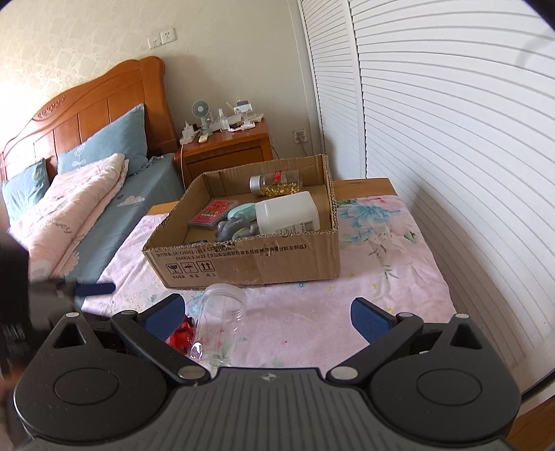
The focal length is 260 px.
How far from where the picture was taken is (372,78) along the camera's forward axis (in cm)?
56.9

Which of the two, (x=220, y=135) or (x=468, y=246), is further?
(x=220, y=135)

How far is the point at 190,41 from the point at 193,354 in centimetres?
159.4

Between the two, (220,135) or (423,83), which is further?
(220,135)

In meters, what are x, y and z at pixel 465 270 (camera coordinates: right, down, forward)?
(0.372, 0.062, 0.384)

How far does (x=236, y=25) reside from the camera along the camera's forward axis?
43.64 inches

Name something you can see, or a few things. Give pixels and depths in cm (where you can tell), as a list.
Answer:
- white bottle [288,212]: 35.2 cm
- red card box [213,213]: 45.5 cm
- bed [87,215]: 83.0 cm
- red toy [181,335]
- capsule jar [276,182]: 46.5 cm

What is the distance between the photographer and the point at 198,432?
38 millimetres

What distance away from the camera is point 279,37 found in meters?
1.18

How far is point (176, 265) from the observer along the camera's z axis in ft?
1.07

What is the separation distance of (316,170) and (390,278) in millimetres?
268

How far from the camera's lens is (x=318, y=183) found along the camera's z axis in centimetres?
49.7

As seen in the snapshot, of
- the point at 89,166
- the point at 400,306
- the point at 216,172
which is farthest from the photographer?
the point at 89,166

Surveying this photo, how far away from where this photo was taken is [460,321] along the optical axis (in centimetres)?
7.4

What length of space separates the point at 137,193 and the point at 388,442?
1117 mm

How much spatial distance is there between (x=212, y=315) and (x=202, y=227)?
0.593 feet

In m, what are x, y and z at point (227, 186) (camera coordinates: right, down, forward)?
(-0.086, -0.107, 0.524)

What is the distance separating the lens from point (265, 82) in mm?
1347
